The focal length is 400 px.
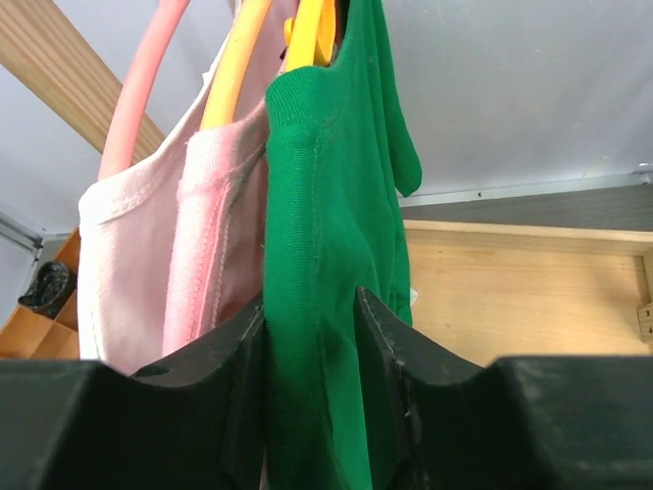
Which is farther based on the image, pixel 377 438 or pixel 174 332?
pixel 174 332

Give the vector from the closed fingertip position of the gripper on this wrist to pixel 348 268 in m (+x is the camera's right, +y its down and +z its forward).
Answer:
(0.013, -0.010, 0.009)

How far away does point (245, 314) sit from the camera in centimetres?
11.3

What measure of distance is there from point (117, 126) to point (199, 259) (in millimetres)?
65

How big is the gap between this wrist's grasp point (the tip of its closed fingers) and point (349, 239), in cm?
2.9

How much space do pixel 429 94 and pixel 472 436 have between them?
1.710ft

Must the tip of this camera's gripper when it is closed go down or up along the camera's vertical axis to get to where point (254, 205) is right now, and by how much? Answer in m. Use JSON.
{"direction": "up", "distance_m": 0.035}

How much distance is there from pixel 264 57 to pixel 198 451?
0.168 meters

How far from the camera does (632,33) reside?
1.406 ft

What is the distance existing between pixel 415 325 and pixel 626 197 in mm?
394

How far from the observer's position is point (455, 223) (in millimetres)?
593

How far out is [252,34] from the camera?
0.524 feet

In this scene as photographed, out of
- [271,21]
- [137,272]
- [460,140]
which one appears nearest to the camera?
[137,272]

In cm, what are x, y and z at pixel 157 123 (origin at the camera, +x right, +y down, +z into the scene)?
(-22.5, -17.4, 54.9)

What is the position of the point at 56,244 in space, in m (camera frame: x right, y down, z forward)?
(-0.540, -0.010, 0.810)

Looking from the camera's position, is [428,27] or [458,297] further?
[458,297]

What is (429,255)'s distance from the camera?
24.56 inches

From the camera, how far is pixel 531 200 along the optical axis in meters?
0.649

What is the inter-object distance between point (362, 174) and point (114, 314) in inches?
5.18

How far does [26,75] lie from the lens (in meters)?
0.218

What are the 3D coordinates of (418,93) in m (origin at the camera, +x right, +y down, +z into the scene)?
(0.123, -0.197, 0.502)

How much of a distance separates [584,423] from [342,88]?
0.144m

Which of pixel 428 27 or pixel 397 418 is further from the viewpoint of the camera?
pixel 428 27

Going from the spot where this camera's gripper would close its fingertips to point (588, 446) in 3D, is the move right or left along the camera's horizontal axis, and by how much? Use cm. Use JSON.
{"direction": "right", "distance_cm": 2.2}

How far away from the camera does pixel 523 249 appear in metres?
0.594

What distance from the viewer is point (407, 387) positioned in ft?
0.209

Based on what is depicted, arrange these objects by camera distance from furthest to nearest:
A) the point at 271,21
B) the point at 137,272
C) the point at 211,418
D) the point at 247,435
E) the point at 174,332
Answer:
the point at 271,21, the point at 137,272, the point at 174,332, the point at 247,435, the point at 211,418
